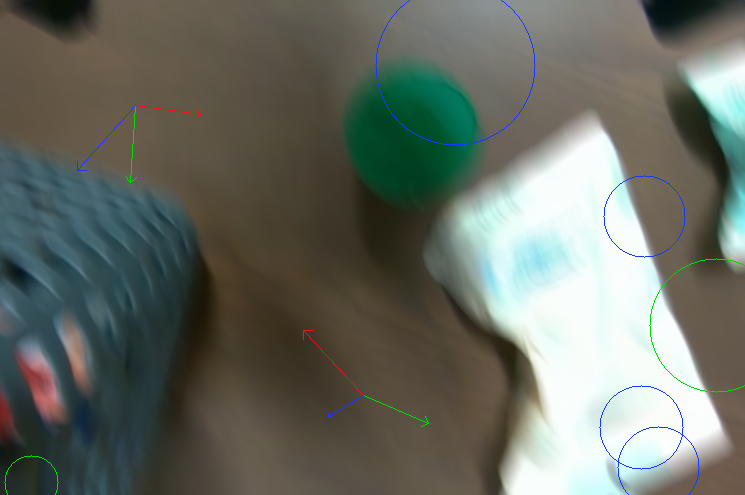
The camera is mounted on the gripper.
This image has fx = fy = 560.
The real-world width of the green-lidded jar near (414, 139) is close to 0.065 m.
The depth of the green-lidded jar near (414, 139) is 0.274 m.
